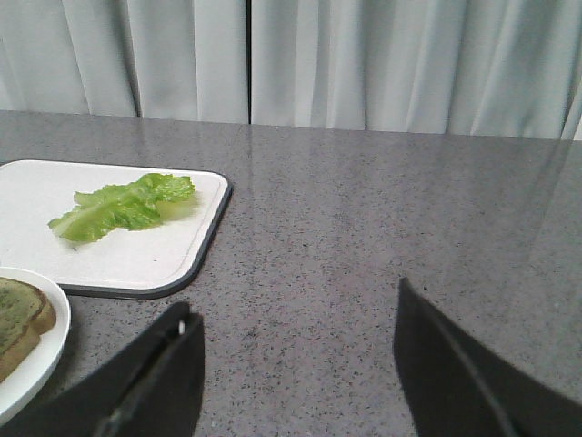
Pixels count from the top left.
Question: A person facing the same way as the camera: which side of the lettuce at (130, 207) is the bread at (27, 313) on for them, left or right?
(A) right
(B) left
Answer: B

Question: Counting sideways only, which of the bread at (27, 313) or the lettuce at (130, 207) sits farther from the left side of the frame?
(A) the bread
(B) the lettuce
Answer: B

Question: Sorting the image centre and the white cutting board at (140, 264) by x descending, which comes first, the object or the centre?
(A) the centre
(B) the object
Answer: A

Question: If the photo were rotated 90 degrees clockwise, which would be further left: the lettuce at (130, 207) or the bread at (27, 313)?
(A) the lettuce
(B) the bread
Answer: B

